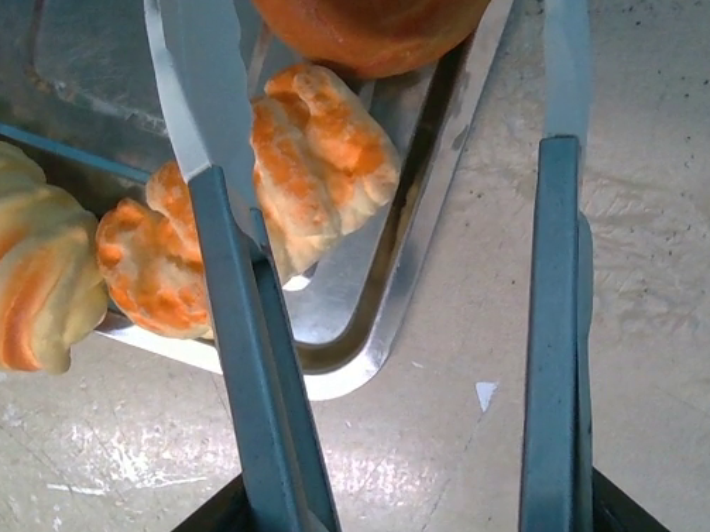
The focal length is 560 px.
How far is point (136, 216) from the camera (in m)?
0.193
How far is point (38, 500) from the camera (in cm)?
25.5
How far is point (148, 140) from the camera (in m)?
0.223
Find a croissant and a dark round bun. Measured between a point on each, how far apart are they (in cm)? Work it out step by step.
Croissant: pixel (318, 154), depth ≈ 18.3 cm
Dark round bun: pixel (369, 11), depth ≈ 17.2 cm
Gap in the image plane ≈ 4.5 cm
Depth gap = 18.3 - 17.2 = 1.1 cm
Straight-line distance = √(gap in the image plane² + depth gap²) = √(4.5² + 1.1²) = 4.6 cm
